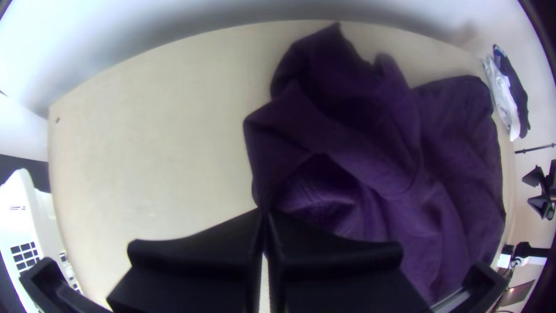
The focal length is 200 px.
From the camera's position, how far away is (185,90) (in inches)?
5.88

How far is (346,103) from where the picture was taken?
166 millimetres

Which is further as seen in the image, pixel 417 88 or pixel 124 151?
pixel 417 88

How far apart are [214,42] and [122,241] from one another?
7.73 inches

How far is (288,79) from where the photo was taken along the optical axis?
6.19 inches

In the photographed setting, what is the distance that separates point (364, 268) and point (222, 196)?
12.1 cm

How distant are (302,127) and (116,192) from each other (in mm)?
165

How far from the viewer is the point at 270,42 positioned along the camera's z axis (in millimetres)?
163

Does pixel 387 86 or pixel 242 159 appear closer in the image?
pixel 242 159

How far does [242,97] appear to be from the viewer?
15.4 cm

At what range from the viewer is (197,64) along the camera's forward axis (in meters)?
0.15

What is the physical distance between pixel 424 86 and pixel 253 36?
0.22 metres

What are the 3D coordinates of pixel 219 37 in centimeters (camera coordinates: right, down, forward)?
(-4.1, -11.4, 15.8)

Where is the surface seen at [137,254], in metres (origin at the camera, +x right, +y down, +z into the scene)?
(-0.030, 0.022, 0.036)

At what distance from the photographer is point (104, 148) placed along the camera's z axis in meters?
0.14

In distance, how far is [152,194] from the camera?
0.454 ft

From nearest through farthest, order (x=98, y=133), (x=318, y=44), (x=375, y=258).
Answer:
(x=375, y=258) < (x=98, y=133) < (x=318, y=44)

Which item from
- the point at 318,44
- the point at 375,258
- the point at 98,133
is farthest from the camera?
the point at 318,44

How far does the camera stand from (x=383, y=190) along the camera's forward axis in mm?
160

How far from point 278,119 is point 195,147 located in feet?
0.22

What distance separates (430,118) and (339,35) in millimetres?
154

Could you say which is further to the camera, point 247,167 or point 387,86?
point 387,86

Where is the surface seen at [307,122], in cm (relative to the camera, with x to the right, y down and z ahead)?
(3.4, -3.0, 15.3)
